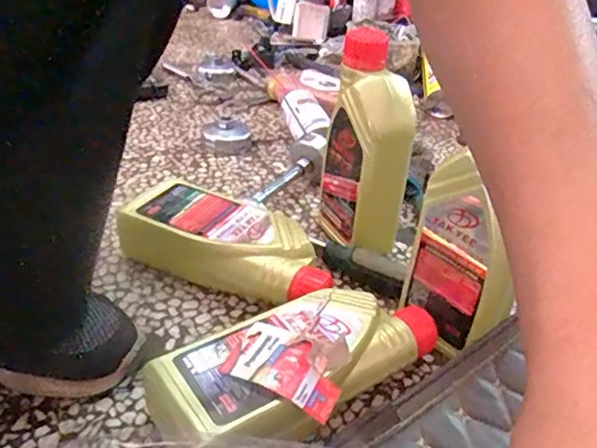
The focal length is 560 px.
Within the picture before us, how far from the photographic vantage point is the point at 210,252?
23.25 inches

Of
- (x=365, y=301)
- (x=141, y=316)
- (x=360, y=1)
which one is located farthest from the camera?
(x=360, y=1)

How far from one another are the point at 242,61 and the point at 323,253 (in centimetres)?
69.5

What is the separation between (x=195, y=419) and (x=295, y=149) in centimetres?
47.4

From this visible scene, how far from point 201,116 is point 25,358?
58.9 centimetres

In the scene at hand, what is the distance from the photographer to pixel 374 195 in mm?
620

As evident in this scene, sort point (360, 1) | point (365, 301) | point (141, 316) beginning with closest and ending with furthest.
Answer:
1. point (365, 301)
2. point (141, 316)
3. point (360, 1)

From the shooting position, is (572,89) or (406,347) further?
(406,347)

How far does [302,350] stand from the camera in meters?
0.438

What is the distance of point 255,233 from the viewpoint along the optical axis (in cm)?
58.9

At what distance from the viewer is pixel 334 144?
0.638m

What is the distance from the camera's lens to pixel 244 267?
1.870 ft

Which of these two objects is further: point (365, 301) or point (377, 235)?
point (377, 235)

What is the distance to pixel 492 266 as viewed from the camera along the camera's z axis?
1.521ft

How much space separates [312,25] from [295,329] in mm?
1056

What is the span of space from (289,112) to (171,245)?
14.58 inches

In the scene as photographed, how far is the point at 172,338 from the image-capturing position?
1.787 feet

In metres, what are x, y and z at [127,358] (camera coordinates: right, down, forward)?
(-0.146, 0.115, 0.488)

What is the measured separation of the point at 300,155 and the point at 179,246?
0.249 meters

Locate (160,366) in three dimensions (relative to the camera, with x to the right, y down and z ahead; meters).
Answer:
(-0.103, 0.108, 0.428)

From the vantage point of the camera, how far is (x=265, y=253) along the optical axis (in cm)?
56.2

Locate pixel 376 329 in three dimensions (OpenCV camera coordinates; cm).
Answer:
(6.8, 9.1, 47.9)

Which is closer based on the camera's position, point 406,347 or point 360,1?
point 406,347
